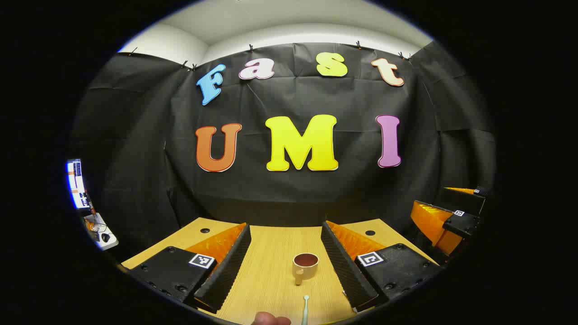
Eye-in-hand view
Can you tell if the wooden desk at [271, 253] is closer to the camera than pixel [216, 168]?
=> yes
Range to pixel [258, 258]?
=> Pixel [258, 258] sits about 40.9 centimetres away.
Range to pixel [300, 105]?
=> Depth: 76.6 centimetres.
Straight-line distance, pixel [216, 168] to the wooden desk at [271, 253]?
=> Roughly 60.7 centimetres.
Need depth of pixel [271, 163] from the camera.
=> It's 77.0 centimetres away.
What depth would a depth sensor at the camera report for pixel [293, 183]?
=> Close to 77.0 centimetres.
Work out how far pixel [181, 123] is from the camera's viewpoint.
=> Looks like 78.5 centimetres.
